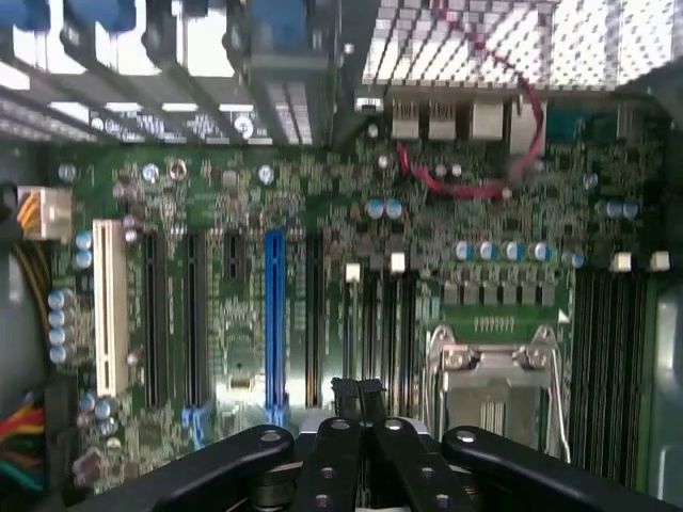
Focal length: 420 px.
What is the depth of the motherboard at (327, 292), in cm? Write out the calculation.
True span ≈ 29.7 cm
Edges: (52, 312), (630, 272)
Apparent span = √((630 - 52)² + (312 - 272)²) = 579 px
Depth = focal length × true span / apparent span = 420 × 29.7 / 579 = 21.5 cm
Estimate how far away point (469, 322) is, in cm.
22.6
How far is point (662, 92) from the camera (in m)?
0.174
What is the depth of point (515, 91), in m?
0.185
